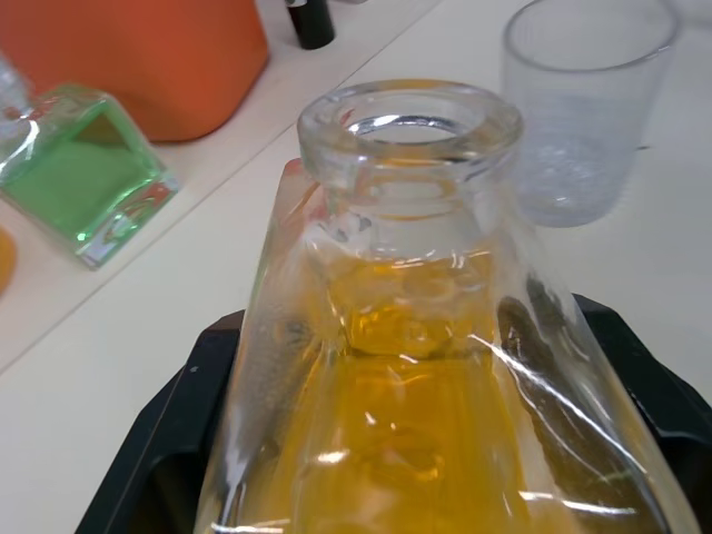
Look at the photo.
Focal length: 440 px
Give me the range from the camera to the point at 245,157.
Approximately 0.351 m.

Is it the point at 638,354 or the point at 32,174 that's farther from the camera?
The point at 32,174 is the more distant one.

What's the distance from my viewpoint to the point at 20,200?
I'd say 0.259 m.

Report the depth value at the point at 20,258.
Roughly 0.345 m.

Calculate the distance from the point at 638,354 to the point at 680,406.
The distance is about 0.009 m.

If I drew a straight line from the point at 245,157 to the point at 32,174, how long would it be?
Roughly 0.142 m in a straight line.

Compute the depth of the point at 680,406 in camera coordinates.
0.059 m, roughly.

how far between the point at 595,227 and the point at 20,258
~0.409 m

